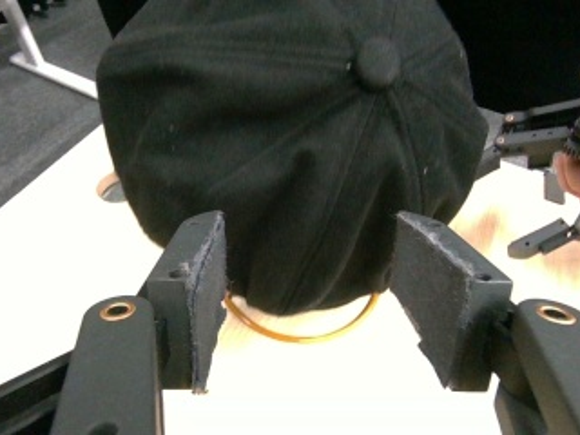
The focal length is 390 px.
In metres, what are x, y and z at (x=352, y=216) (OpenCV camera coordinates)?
(0.027, 0.000, 0.171)

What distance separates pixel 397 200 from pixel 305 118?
0.054 m

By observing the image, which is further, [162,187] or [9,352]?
[9,352]

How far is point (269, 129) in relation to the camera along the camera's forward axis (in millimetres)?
164

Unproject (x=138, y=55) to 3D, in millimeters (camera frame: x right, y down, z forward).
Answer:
(-67, -71, 170)

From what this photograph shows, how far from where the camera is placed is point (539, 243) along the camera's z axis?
0.279 metres

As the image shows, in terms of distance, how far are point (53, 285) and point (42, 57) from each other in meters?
1.773

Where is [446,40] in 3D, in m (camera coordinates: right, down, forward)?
(0.070, -0.079, 0.177)

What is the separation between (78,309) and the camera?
337mm

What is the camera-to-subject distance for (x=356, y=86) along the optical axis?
157 millimetres

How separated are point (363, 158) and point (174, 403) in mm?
245

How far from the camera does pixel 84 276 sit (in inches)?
14.01

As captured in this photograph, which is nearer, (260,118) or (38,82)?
(260,118)

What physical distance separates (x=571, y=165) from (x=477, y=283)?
0.318m

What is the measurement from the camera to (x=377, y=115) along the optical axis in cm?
16.0

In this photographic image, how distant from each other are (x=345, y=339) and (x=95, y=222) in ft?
0.887

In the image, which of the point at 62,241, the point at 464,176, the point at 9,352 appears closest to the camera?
the point at 464,176

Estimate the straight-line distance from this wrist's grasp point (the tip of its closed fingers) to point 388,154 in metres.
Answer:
0.070

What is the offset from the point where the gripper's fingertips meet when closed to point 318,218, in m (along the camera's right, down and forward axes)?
(0.006, -0.007, 0.054)

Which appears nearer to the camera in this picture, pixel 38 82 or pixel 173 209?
pixel 173 209

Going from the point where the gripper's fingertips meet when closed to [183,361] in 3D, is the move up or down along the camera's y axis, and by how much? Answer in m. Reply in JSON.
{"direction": "down", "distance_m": 0.020}

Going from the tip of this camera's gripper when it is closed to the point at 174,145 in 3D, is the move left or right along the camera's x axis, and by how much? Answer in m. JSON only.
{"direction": "left", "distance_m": 0.056}

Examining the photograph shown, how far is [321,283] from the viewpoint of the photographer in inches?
7.28

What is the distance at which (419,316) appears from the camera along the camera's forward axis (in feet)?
0.299

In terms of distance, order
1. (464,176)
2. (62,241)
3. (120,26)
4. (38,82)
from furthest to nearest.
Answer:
(38,82) → (120,26) → (62,241) → (464,176)

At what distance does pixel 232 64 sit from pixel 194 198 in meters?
0.058

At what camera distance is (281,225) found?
173mm
